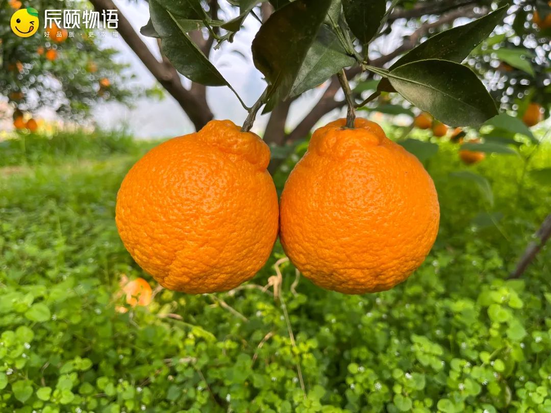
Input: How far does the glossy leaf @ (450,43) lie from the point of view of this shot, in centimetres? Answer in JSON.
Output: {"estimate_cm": 25}
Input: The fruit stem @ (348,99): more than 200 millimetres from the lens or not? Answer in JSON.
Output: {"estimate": true}
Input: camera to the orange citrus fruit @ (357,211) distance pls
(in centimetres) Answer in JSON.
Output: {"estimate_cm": 26}
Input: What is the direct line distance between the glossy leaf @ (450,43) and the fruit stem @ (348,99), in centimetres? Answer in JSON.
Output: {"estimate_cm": 6}
